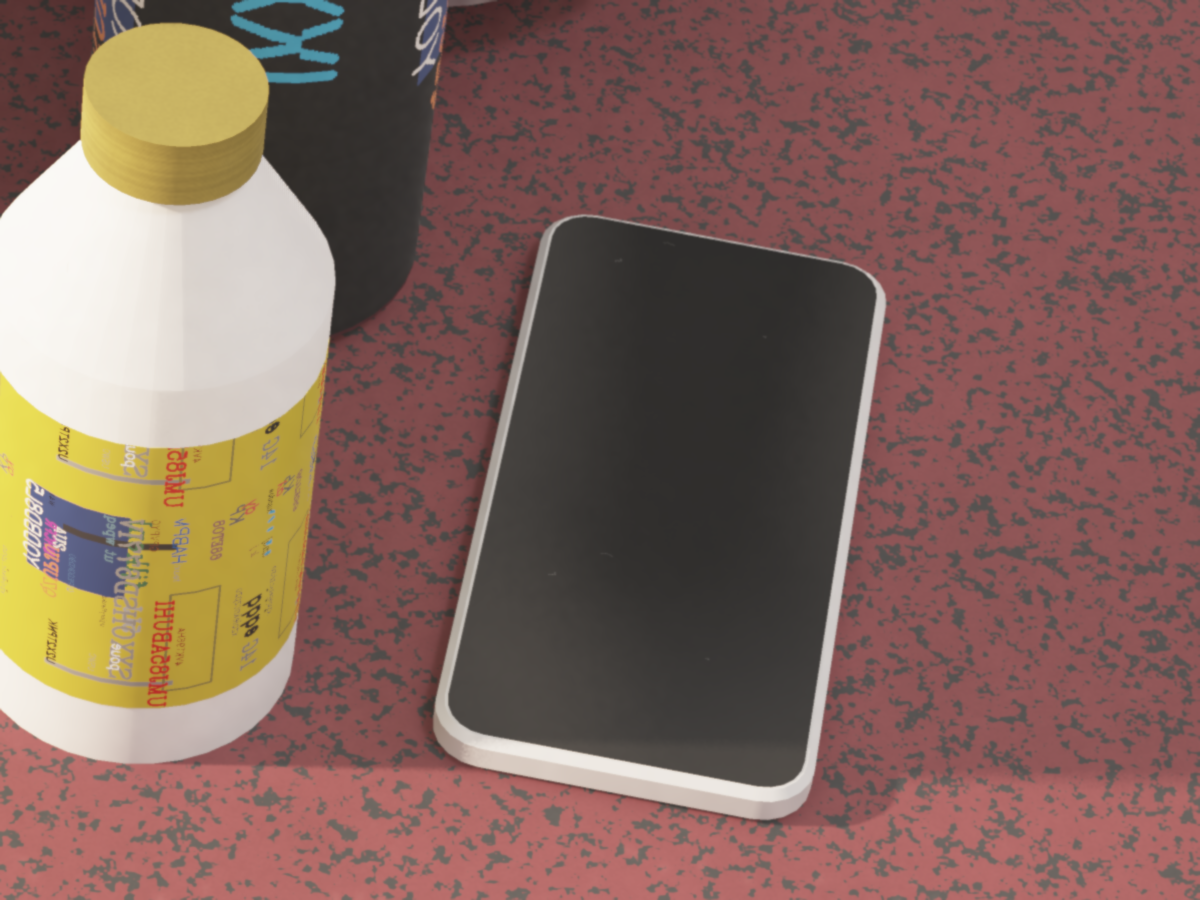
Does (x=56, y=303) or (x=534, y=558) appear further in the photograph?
(x=534, y=558)

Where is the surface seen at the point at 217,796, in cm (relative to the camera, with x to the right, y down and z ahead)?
(-6.8, 6.2, 87.9)

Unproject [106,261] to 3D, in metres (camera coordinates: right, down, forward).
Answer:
(-0.081, -0.031, 0.811)

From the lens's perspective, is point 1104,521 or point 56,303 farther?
point 1104,521

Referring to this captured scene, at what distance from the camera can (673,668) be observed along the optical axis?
0.902m

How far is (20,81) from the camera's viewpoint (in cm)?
100.4

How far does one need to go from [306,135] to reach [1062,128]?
0.628 feet

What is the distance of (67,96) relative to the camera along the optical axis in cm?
100.3

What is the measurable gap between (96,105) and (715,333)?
0.650 feet

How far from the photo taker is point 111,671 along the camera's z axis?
0.865 meters

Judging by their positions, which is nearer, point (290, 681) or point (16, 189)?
point (290, 681)

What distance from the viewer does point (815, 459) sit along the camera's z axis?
944 mm

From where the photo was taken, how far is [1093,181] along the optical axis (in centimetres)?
102.2

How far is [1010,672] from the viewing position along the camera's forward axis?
92.3 centimetres

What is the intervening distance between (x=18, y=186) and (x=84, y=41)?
0.046 metres

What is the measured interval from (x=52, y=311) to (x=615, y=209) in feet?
0.678

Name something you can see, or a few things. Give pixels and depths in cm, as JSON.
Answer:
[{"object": "phone", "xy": [666, 520], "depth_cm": 92.8}]

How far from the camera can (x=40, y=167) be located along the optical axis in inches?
38.86
